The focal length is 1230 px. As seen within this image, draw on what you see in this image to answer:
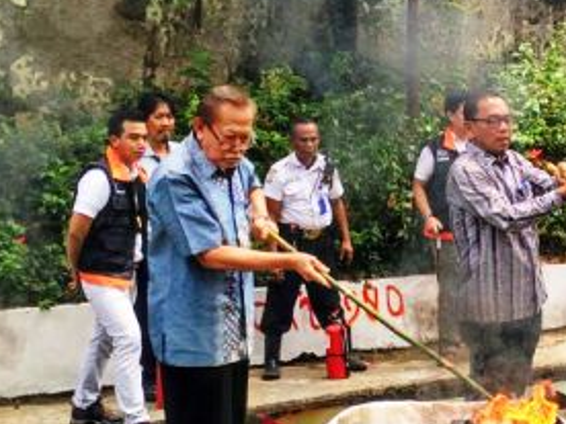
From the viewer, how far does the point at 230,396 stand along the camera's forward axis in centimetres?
504

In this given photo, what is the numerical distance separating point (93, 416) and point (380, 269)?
10.5 ft

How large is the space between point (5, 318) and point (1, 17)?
316 cm

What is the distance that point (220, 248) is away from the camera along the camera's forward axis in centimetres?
477

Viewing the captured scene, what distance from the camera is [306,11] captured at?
11.1 metres

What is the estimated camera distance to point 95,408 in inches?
279

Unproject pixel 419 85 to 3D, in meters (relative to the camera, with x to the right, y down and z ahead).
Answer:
(1.18, -1.10, 10.55)

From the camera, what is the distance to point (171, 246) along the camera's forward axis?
4.94 meters

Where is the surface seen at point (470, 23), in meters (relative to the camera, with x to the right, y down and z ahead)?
(1.89, -1.90, 12.25)

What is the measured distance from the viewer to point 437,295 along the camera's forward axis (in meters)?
9.26

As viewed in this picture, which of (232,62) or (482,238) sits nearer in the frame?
(482,238)

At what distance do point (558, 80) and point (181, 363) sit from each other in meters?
7.20

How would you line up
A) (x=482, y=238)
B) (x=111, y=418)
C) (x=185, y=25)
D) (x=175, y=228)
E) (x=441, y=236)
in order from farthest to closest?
(x=185, y=25)
(x=441, y=236)
(x=111, y=418)
(x=482, y=238)
(x=175, y=228)

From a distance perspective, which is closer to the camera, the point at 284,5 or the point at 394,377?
the point at 394,377

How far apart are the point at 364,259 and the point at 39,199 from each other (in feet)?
8.37

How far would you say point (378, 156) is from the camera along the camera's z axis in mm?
9691

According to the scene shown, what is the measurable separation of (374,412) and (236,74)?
685 centimetres

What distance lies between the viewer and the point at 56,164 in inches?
353

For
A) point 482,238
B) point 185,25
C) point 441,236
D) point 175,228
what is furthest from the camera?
point 185,25

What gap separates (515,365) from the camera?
6040 millimetres

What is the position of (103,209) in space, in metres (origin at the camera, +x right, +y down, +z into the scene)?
(-0.96, -0.01, 6.70)

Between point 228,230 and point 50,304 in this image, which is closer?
point 228,230

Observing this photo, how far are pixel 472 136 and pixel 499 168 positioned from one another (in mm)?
204
